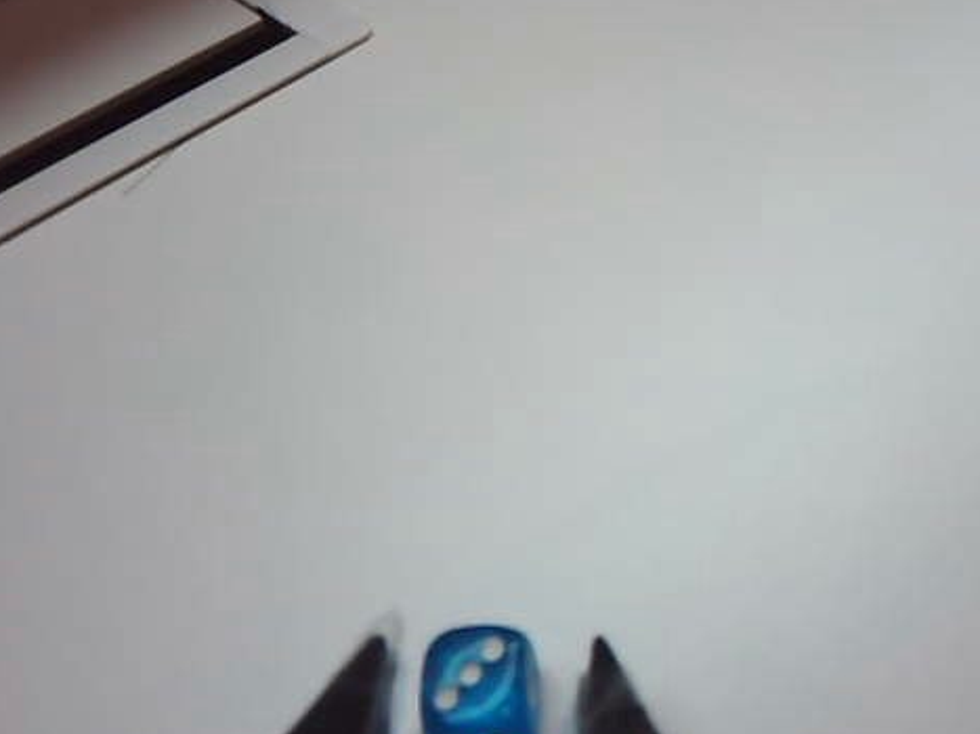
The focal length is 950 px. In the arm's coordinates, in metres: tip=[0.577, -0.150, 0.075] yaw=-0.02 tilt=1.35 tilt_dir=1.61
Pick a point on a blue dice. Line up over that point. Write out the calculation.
Blue dice: at (481, 699)
Where the gripper would land: (499, 698)
Error right in the image ≈ -0.002 m
Error up in the image ≈ 0.000 m
Image right, in the arm's axes = (cos(yaw), sin(yaw)) = (cos(-0.02), sin(-0.02)) = (1.000, -0.020)
Image up, in the arm's axes = (-sin(yaw), cos(yaw)) = (0.020, 1.000)
Move = error right * image right + error up * image up = -0.002 * (1.000, -0.020) + 0.000 * (0.020, 1.000) = (-0.002, 0.000) m
Goal = tip + move = (0.577, -0.150) + (-0.002, 0.000) = (0.575, -0.150) m
Length of the move = sqrt((-0.002)^2 + 0.000^2) = 0.002 m
Lined up already (within 0.02 m)? 0.002 < 0.02, so yes
